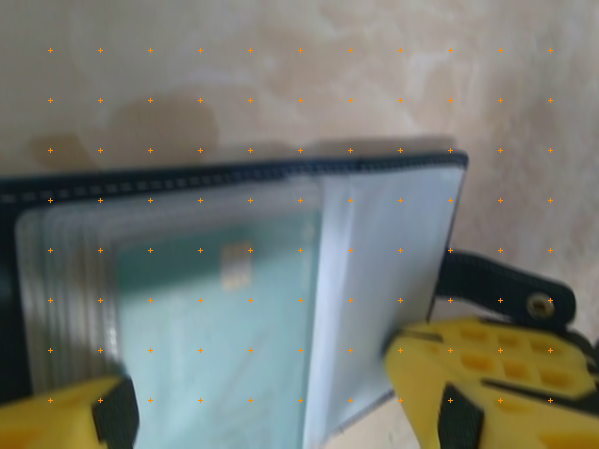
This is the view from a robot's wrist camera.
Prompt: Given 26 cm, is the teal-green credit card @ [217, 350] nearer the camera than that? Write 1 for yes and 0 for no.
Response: 1

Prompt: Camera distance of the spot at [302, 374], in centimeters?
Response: 13.4

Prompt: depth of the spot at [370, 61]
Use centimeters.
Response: 13.3

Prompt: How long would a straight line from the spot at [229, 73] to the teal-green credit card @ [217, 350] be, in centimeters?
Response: 6.5

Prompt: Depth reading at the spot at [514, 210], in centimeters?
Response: 22.6

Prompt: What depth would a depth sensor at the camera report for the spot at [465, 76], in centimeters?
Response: 16.6

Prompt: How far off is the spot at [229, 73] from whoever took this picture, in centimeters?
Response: 10.4

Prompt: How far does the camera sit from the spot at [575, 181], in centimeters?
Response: 27.0

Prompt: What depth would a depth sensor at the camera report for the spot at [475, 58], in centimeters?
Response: 16.7

